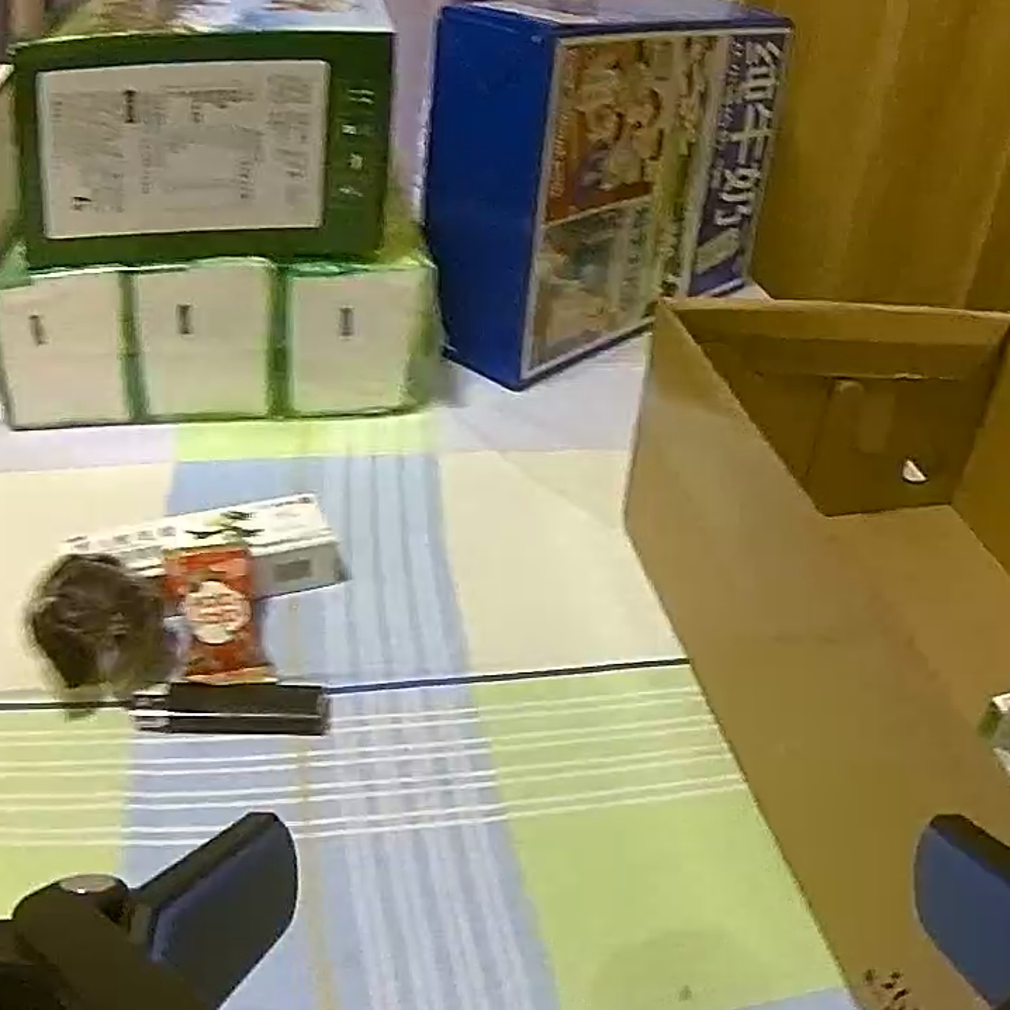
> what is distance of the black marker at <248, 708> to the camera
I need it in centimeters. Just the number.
40.3
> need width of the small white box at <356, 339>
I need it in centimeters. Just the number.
7.9
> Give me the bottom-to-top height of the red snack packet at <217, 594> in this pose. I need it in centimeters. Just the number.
2.7
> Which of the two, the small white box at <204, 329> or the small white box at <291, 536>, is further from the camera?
small white box at <204, 329>
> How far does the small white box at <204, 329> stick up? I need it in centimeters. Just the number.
9.2
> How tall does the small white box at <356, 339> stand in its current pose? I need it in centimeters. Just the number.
8.5
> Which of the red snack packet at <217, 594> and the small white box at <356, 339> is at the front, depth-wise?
red snack packet
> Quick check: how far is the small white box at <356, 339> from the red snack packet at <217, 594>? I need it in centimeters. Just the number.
19.5
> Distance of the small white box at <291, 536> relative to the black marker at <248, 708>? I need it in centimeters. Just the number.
9.0
